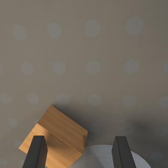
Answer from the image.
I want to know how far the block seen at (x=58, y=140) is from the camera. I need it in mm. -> 126mm
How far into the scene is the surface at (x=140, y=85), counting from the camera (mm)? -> 132mm
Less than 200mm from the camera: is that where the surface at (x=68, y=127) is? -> yes
